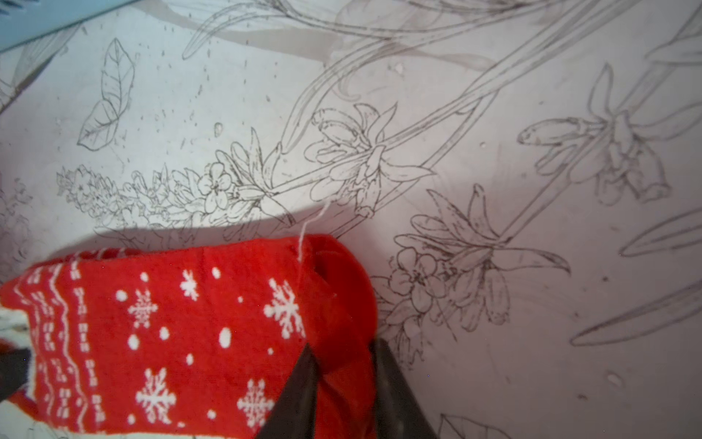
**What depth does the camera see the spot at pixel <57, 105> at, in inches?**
Approximately 6.4 inches.

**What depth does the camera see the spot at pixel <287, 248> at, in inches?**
Approximately 3.8 inches.

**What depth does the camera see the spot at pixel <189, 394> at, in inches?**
Approximately 4.2 inches.

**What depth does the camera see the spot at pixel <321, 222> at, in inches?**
Approximately 4.1 inches.

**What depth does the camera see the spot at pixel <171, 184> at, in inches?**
Approximately 5.2 inches.

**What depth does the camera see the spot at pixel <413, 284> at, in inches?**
Approximately 3.7 inches.

